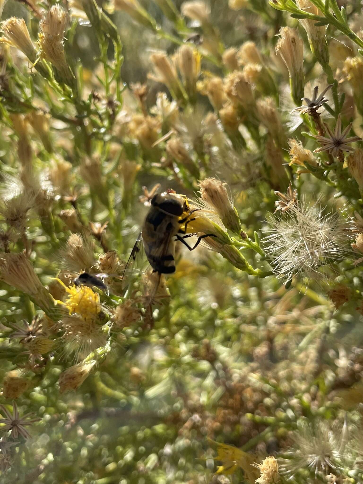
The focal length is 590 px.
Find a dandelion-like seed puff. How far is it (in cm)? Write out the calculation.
Position in the image: (306, 241)
Edge pixels: (266, 252), (346, 227)
Apparent size = sqrt((346 - 266)**2 + (252 - 227)**2) = 84 px
True size ~ 1.1 cm
Distance from the camera = focal length * true size / apparent size = 590 * 1.1 / 84 = 7.7 cm
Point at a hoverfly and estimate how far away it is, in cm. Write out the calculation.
Position in the image: (164, 233)
Edge pixels: (151, 298), (177, 194)
Apparent size = sqrt((177 - 151)**2 + (298 - 194)**2) = 107 px
True size ~ 1.5 cm
Distance from the camera = focal length * true size / apparent size = 590 * 1.5 / 107 = 8.3 cm
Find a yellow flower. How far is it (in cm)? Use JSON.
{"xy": [82, 301], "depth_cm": 7.3}
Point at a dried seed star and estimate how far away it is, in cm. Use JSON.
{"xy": [313, 101], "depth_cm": 7.1}
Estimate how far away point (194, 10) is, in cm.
10.7
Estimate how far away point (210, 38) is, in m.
0.11
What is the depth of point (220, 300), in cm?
10.0
